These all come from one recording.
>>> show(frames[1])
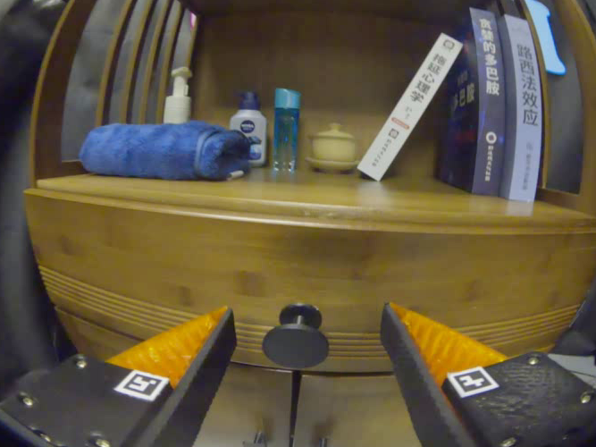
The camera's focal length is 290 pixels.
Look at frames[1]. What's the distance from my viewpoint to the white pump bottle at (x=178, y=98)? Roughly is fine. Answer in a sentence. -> The camera is 16 inches from the white pump bottle at (x=178, y=98).
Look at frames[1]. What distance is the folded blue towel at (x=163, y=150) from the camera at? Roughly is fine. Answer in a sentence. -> Its depth is about 10 inches.
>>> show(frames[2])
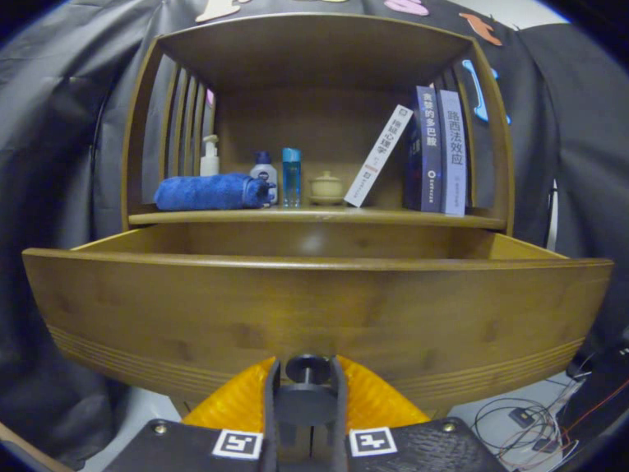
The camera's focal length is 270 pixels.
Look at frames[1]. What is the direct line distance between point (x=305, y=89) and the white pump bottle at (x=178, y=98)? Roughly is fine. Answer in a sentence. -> That's roughly 9 inches.
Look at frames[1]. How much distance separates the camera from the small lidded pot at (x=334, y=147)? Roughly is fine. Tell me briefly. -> Close to 16 inches.
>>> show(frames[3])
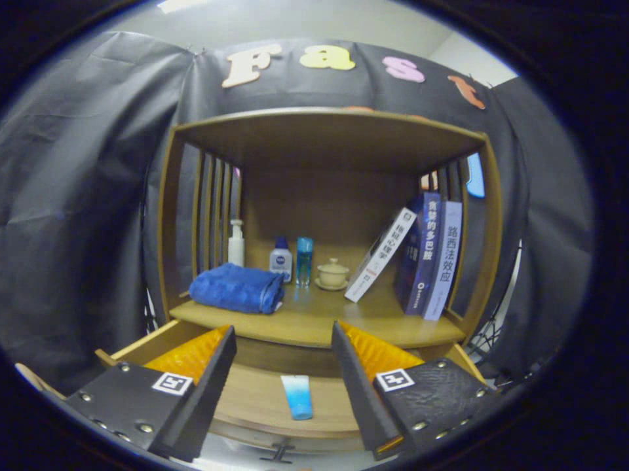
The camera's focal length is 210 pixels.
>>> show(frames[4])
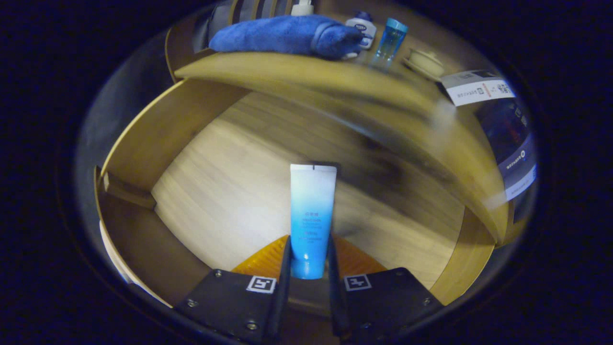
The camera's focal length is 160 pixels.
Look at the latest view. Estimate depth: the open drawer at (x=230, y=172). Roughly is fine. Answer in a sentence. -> The depth is 6 inches.
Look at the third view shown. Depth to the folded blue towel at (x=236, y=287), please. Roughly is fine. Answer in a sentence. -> Its depth is about 14 inches.
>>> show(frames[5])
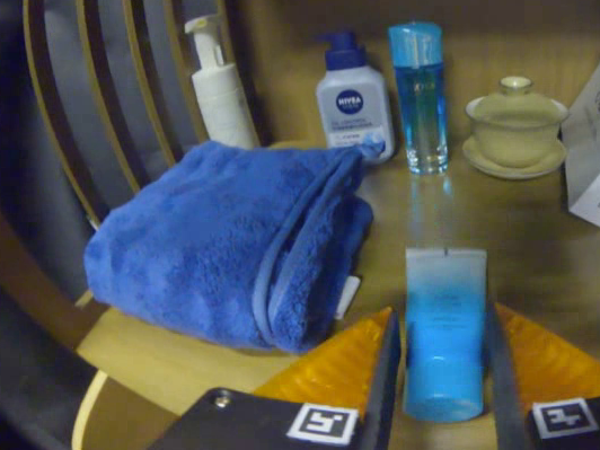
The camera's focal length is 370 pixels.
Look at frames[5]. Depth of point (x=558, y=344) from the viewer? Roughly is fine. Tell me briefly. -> Estimated at 4 inches.
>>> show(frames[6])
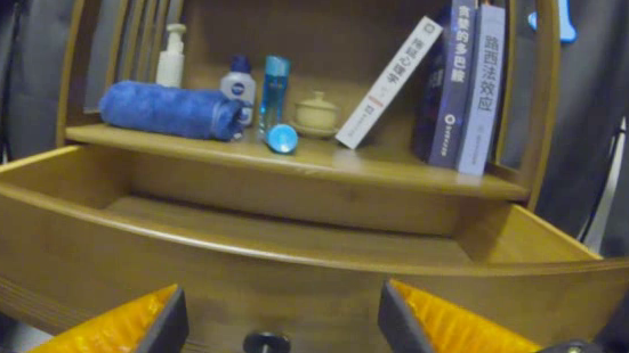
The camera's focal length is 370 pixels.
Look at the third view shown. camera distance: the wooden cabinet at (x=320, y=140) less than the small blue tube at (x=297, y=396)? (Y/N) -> N.
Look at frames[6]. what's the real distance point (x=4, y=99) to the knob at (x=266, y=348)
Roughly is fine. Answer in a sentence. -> They're about 32 inches apart.
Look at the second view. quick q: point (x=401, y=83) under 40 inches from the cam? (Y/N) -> Y.
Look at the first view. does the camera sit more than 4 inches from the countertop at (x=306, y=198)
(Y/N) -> Y.
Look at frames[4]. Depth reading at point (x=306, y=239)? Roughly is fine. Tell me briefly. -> About 5 inches from the camera.
